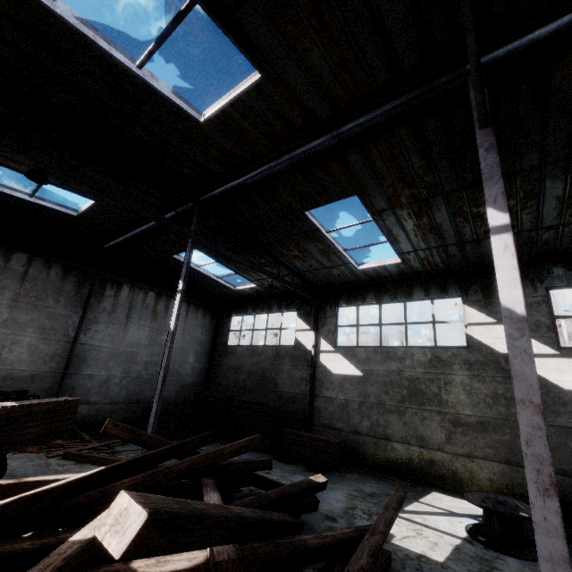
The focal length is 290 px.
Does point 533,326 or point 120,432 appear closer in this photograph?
point 120,432

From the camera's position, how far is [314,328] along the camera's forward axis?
48.3 feet

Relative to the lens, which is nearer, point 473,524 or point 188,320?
point 473,524

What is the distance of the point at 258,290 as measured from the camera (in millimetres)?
17156

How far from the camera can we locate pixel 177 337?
17.4 m

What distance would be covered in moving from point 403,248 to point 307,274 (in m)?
4.82

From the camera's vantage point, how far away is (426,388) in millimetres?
11062

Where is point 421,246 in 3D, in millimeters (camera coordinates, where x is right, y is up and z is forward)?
(4945, 1453, 10445)

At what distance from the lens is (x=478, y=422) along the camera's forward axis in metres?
9.82

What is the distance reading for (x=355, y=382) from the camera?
12828 mm

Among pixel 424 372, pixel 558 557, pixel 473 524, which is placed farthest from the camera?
pixel 424 372

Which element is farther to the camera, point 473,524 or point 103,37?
point 473,524

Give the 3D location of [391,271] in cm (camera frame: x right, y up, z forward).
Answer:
(462, 64, 1248)

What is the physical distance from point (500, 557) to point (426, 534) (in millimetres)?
1376

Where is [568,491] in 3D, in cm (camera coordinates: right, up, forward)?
(807, -585, 816)

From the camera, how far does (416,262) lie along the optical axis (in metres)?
11.5

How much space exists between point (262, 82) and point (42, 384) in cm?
1449

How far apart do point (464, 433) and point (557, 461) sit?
2353 mm

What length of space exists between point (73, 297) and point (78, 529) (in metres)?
12.3

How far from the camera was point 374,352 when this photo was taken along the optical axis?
41.7 feet

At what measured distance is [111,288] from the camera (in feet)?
48.6

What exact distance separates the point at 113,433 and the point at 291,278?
10418 millimetres

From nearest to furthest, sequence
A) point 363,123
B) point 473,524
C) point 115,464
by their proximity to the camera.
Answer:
point 115,464
point 363,123
point 473,524
